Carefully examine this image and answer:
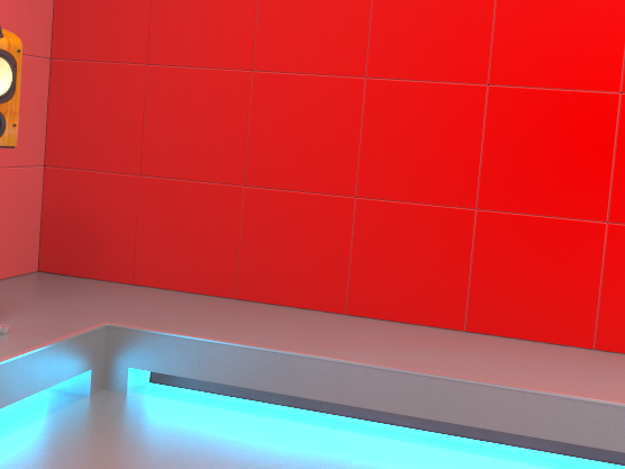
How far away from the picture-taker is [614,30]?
12.6 ft

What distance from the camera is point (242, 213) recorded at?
4340 millimetres

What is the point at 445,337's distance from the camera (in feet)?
13.0

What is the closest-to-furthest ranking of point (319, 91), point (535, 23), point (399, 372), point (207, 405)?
1. point (399, 372)
2. point (207, 405)
3. point (535, 23)
4. point (319, 91)

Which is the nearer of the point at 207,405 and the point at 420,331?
the point at 207,405

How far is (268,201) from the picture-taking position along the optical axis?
4302 mm

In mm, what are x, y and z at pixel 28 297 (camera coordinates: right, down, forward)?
(-1162, 258, 4035)

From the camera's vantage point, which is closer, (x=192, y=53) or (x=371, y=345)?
(x=371, y=345)

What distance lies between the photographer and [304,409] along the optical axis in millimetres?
3688

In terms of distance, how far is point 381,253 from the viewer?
4.18m

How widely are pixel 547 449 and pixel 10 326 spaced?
191 cm

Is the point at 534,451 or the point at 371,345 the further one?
the point at 371,345

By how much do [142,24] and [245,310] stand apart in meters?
1.37

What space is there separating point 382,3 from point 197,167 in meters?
1.07

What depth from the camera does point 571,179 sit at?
12.9 feet

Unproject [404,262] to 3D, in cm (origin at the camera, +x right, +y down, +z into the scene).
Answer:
(38, 11, 416)

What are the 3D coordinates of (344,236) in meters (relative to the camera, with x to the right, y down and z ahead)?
(0.13, 0.01, 4.22)

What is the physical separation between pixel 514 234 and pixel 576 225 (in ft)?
0.78

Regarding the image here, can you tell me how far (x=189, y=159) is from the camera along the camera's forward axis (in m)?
4.39

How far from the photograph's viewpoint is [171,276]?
4459mm

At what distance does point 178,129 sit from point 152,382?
1.17 meters

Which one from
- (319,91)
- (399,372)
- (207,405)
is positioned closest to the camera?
(399,372)

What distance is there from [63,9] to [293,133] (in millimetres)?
1250
